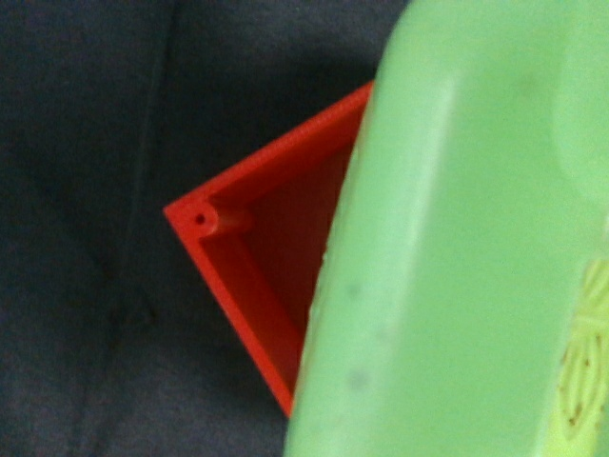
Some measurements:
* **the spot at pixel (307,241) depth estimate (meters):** 0.220
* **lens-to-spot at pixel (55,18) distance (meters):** 0.222
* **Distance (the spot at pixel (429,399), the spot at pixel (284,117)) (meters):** 0.162
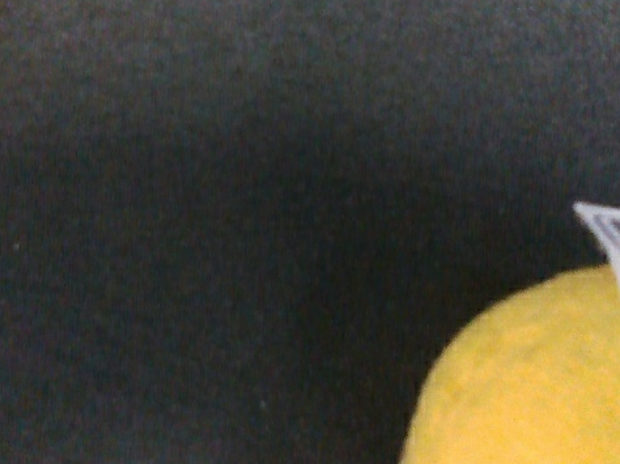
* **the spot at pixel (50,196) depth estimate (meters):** 0.113
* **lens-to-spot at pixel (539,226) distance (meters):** 0.114
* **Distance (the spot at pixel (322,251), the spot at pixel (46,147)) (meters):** 0.042
